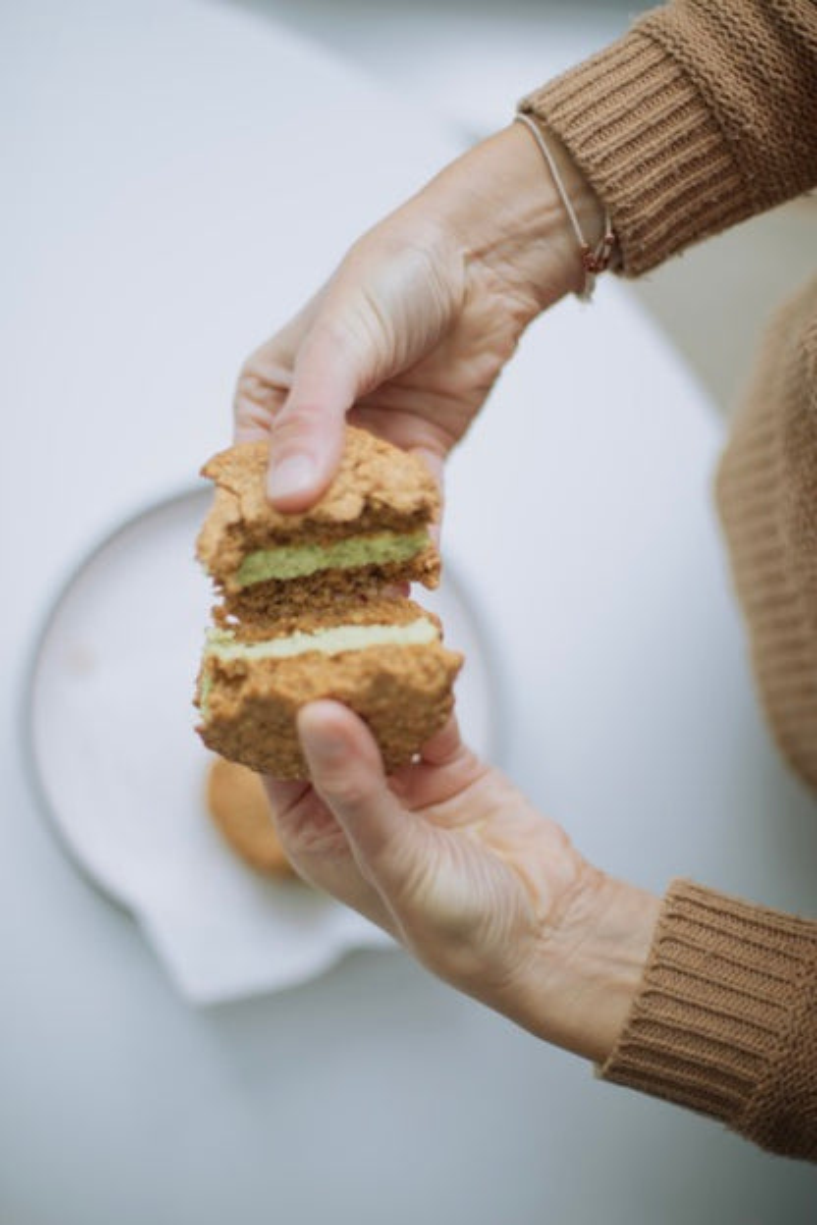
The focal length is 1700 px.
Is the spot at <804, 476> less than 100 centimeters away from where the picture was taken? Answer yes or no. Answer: yes
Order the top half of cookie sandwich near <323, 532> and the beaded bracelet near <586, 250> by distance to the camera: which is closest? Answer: The nearer one is the top half of cookie sandwich.
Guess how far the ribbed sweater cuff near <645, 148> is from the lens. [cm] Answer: Its depth is about 53.5 centimeters.
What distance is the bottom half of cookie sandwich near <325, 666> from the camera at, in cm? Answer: About 46.3 centimeters from the camera.
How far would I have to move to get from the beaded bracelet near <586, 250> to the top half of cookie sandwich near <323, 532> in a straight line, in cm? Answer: Straight line: 15.5 centimeters.
